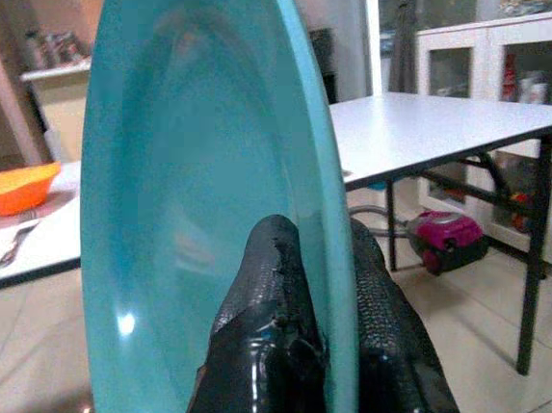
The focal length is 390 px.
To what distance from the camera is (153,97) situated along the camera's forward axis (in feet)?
0.533

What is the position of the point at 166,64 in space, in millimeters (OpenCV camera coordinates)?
(-41, -53, 146)

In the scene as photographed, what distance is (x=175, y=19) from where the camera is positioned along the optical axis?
128 mm

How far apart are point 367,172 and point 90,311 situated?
1.513 ft

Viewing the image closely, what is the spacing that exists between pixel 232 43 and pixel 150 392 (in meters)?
0.160

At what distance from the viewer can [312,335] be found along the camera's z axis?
6.2 centimetres

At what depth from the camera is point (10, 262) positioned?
491mm

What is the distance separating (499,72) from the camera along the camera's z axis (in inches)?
47.99

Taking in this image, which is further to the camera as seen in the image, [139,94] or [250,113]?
[139,94]

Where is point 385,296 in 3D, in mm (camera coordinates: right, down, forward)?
(19, 15, 66)

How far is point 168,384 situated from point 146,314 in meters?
0.036

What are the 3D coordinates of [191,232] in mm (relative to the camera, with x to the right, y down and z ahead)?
(-33, 10, 153)

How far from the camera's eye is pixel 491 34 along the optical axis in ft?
3.992

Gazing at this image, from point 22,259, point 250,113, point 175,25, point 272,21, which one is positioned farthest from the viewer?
point 22,259

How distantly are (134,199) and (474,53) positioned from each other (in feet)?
4.613

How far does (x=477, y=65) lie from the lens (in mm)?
1285

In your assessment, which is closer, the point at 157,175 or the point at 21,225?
the point at 157,175

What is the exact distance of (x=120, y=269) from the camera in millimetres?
205

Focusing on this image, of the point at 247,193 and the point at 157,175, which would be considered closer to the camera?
the point at 247,193

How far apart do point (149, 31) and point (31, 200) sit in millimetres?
693

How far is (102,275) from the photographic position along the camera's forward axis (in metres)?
0.204

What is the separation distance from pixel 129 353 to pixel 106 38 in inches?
5.75

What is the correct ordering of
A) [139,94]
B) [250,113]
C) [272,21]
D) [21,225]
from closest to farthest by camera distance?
[272,21] < [250,113] < [139,94] < [21,225]
